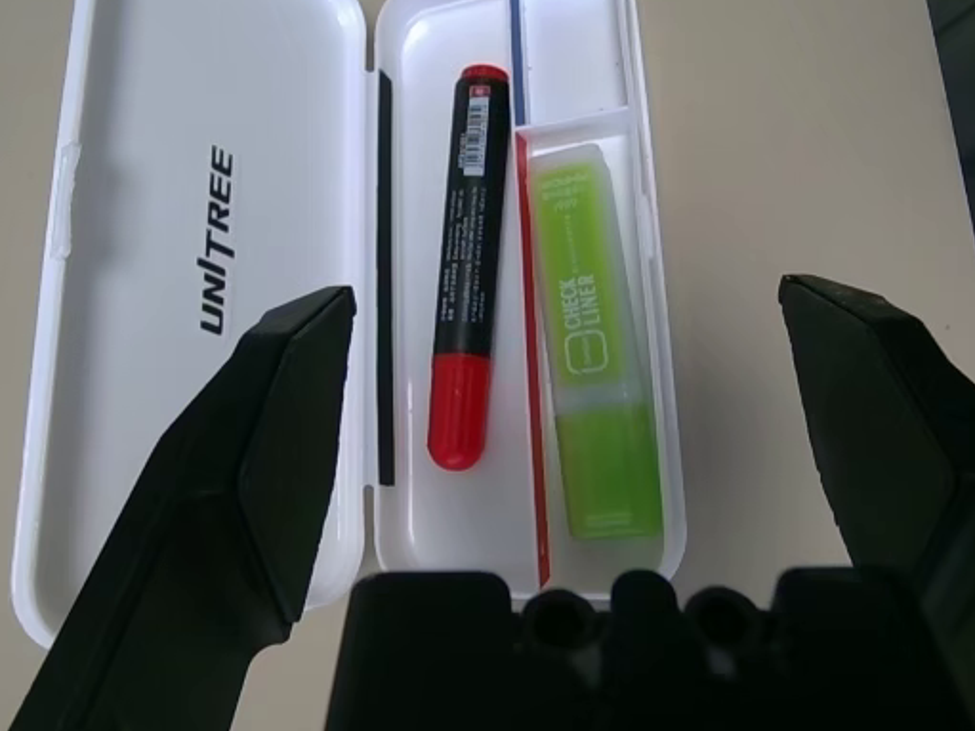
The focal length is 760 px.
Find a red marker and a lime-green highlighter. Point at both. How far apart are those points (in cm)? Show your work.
Red marker: at (462, 367), depth ≈ 22.0 cm
Lime-green highlighter: at (601, 401), depth ≈ 21.3 cm
Gap across the image ≈ 4.1 cm
Depth gap = 22.0 - 21.3 = 0.7 cm
Total distance = √(gap across the image² + depth gap²) = √(4.1² + 0.7²) = 4.2 cm
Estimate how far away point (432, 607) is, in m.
0.065
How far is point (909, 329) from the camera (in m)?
0.094
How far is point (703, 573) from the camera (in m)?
0.200
